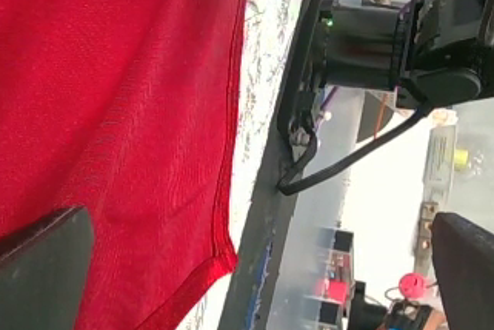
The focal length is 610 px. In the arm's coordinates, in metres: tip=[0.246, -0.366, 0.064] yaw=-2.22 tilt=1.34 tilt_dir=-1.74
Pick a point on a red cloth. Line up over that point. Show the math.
Red cloth: at (26, 28)
Spot straight below the gripper: (80, 196)
Gap right in the picture: about -0.013 m
Gap up in the picture: about 0.048 m
Picture right, in the arm's axes = (cos(yaw), sin(yaw)) = (cos(-2.22), sin(-2.22)) = (-0.605, -0.797)
Picture up, in the arm's axes = (-sin(yaw), cos(yaw)) = (0.797, -0.605)
Move = gap right * picture right + gap up * picture up = -0.013 * (-0.605, -0.797) + 0.048 * (0.797, -0.605) = (0.046, -0.019) m
Target = tip + move = (0.246, -0.366) + (0.046, -0.019) = (0.292, -0.385) m
Length of the move = sqrt(0.046^2 + (-0.019)^2) = 0.050 m
Already lined up (within 0.02 m)? 0.050 >= 0.02, so no
